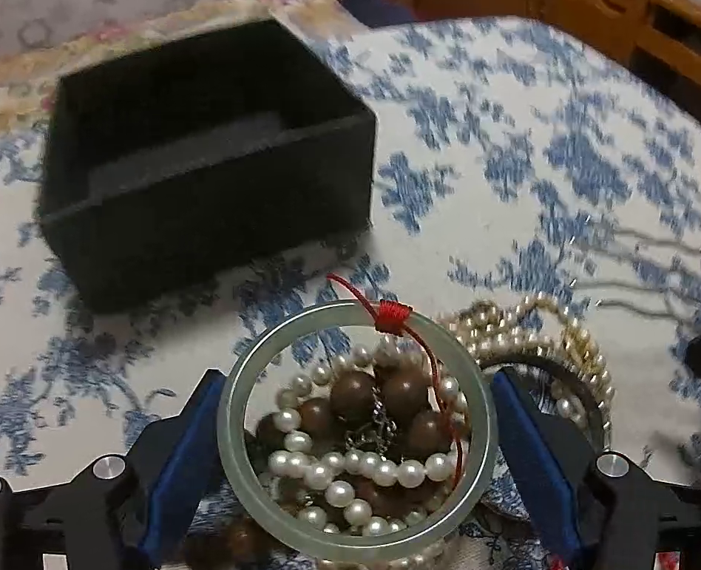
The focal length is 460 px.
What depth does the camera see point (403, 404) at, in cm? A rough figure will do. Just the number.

13

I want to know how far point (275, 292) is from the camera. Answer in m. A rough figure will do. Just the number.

0.18

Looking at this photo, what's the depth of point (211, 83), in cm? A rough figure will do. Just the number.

23

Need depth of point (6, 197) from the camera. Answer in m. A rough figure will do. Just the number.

0.22

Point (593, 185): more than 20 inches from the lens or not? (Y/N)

N.

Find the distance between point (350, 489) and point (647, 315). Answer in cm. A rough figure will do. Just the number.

15

